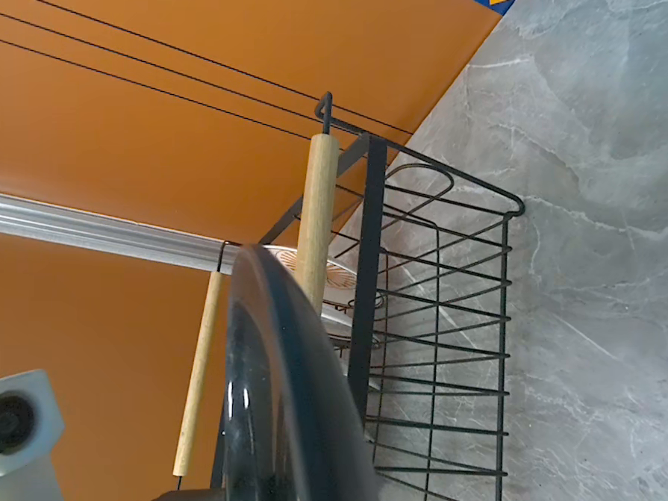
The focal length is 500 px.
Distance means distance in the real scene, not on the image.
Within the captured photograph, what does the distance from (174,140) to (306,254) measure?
512 mm

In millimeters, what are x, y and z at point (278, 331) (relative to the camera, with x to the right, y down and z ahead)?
(-9, 13, 90)

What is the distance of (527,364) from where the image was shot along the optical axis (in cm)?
37.9

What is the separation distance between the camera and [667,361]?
269 millimetres

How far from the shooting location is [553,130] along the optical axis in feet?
1.314

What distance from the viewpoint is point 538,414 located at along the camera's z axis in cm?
35.9

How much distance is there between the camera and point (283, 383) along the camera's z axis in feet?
0.271

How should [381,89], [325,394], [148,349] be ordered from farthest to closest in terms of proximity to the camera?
[148,349] → [381,89] → [325,394]

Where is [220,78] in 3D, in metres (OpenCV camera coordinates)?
(-0.135, -0.200, 0.646)

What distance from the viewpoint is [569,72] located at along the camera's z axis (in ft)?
1.300

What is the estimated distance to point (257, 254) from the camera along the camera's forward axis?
0.388ft

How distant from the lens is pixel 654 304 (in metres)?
0.284

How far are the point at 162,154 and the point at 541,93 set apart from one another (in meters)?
0.551

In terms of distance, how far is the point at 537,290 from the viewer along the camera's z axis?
1.257 feet

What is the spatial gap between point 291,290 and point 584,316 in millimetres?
301

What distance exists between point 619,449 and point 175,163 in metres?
0.684

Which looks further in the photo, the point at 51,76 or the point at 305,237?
the point at 51,76

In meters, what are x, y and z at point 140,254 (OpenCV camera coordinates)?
(-0.333, 0.006, 0.936)

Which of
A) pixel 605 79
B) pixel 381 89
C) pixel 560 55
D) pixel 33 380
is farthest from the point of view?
pixel 381 89

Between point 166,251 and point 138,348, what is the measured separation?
16.7 centimetres

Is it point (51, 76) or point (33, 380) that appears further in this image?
point (51, 76)

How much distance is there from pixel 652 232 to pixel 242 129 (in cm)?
55.3

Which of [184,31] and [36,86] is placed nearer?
[184,31]
